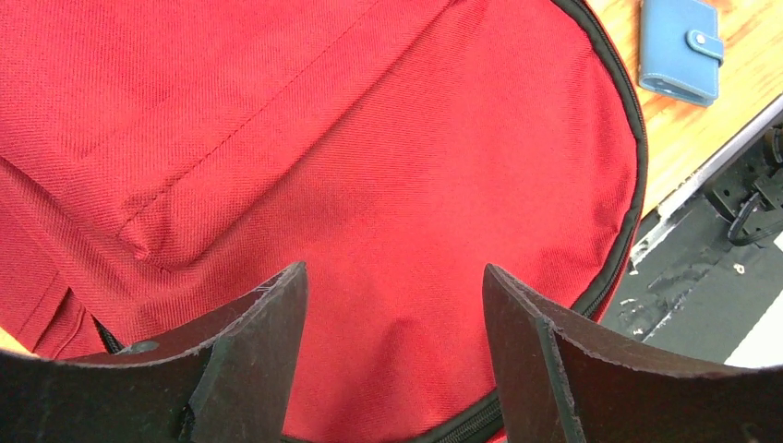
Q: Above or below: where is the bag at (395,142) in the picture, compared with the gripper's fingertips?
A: above
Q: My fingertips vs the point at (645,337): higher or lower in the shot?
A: higher
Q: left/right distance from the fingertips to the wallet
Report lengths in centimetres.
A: right by 25.2
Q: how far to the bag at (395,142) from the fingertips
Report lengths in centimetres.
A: 8.6
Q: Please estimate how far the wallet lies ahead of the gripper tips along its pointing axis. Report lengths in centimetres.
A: 25.8
